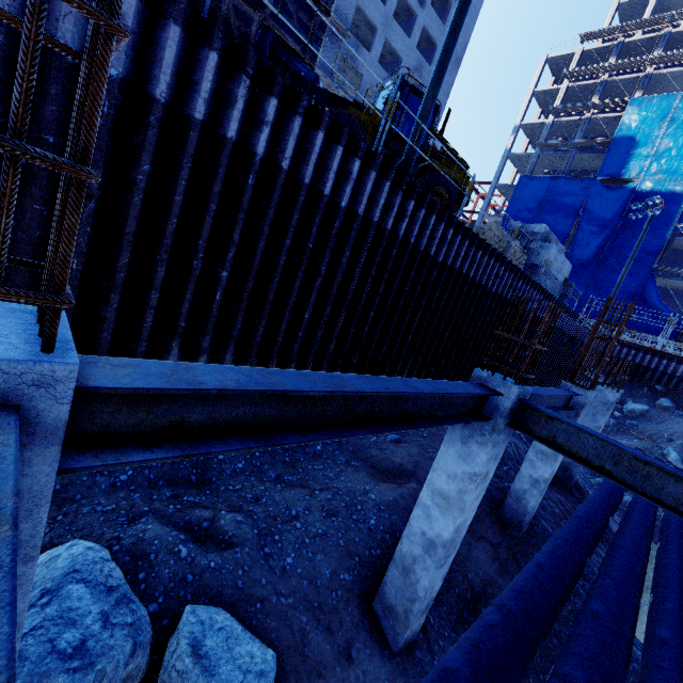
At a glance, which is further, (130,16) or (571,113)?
(571,113)

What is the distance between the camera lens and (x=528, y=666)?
4.09 meters

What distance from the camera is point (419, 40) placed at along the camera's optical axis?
3731 centimetres

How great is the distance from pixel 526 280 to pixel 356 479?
11443 millimetres

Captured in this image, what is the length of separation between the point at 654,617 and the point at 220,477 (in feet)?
25.3

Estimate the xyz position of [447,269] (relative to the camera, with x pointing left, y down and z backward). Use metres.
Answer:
(-3.17, -2.15, -10.21)

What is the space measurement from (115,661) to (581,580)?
9926 millimetres

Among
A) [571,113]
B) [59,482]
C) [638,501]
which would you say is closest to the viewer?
[59,482]

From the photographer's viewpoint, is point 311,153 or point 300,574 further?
point 311,153

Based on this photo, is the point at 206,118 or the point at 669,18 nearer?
the point at 206,118

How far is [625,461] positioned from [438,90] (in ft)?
29.2

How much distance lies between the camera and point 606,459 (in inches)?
150

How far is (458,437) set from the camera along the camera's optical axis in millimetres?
4703

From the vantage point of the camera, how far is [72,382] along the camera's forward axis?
1138 mm

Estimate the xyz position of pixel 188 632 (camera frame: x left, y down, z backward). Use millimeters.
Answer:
(1512, 2871, -3371)

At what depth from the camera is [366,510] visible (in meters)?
6.68

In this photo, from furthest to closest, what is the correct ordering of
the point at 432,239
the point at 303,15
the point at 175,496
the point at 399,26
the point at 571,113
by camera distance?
the point at 571,113 > the point at 399,26 > the point at 432,239 > the point at 303,15 > the point at 175,496

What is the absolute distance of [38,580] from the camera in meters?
3.03

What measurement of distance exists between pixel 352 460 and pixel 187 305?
505 cm

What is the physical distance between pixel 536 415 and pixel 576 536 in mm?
4743

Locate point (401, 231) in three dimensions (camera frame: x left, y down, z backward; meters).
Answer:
(-1.47, -2.70, -8.35)

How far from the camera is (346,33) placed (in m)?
28.5

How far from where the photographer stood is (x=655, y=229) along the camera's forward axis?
106 ft
